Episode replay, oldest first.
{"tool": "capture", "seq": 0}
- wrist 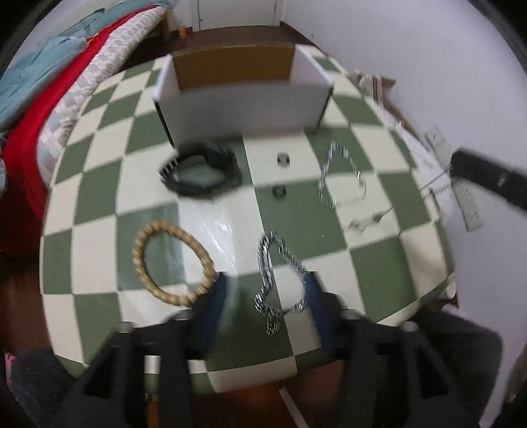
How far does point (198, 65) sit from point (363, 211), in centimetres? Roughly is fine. Roughly 29 centimetres in a straight line.
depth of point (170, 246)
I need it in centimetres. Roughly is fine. Depth: 17 centimetres.
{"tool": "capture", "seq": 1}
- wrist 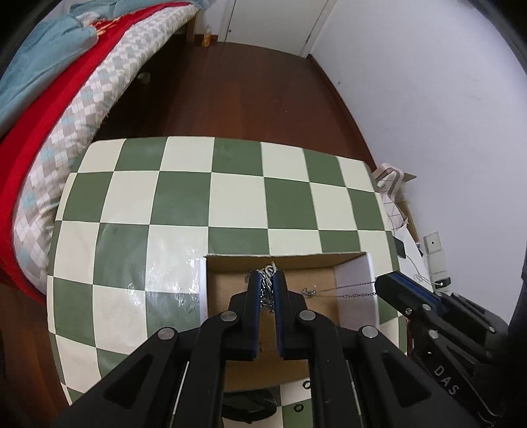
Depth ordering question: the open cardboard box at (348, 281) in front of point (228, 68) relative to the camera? Yep
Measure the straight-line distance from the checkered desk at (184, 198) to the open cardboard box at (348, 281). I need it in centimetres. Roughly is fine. approx 24 centimetres
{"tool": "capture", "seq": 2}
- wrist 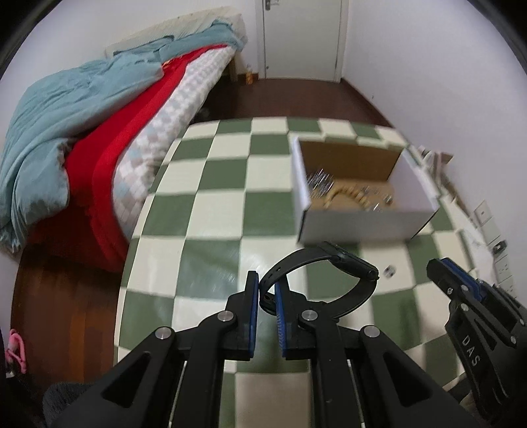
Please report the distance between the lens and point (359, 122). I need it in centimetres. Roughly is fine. 129 centimetres from the camera.
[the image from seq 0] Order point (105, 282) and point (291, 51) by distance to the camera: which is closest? The nearer one is point (105, 282).
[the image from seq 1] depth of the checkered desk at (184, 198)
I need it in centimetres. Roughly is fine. It's 25 centimetres away.
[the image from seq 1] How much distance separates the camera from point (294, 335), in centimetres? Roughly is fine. 7 centimetres from the camera.
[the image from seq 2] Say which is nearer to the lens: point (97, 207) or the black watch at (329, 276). That would be the black watch at (329, 276).
